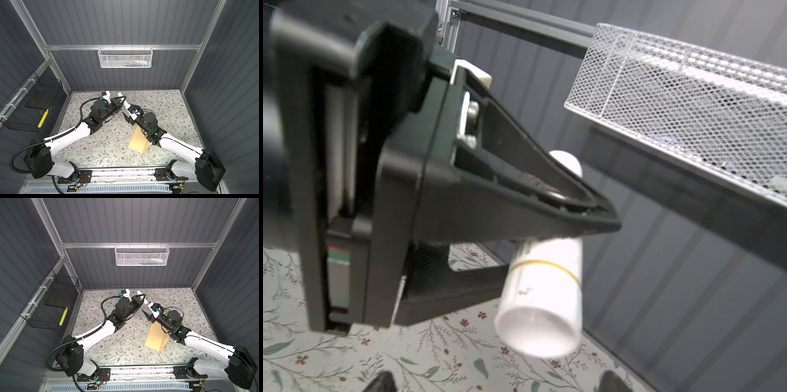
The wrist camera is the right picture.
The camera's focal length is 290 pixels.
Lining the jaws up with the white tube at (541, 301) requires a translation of 13mm right and 34mm up.
